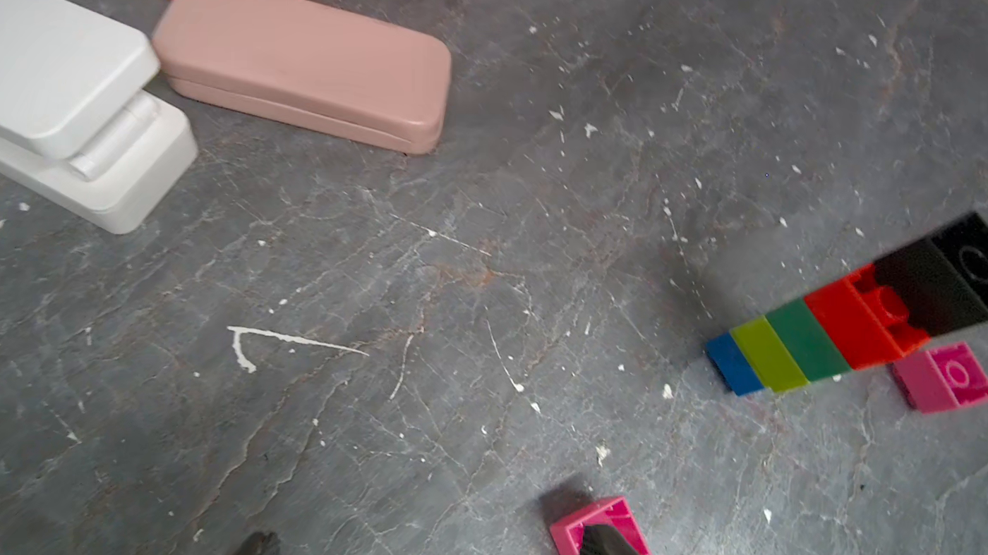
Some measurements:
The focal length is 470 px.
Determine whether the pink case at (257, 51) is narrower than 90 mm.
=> Yes.
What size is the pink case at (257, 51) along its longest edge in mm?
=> Around 159 mm.
